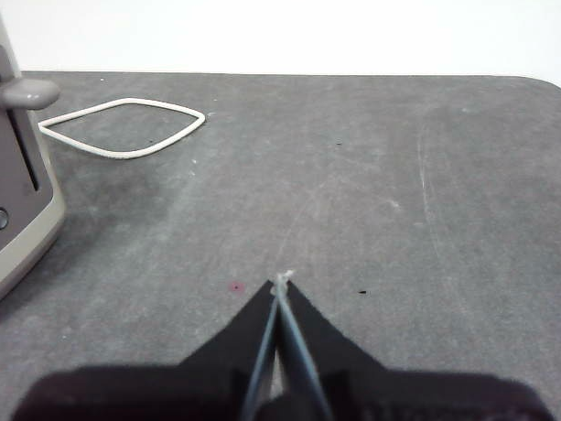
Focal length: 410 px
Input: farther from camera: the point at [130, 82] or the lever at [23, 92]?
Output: point at [130, 82]
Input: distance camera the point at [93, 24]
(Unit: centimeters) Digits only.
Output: 69.1
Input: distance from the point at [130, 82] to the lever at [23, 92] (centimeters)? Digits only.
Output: 45.9
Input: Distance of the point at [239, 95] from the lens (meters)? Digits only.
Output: 0.625
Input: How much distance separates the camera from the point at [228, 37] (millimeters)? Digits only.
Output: 693
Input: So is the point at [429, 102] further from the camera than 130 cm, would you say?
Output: No
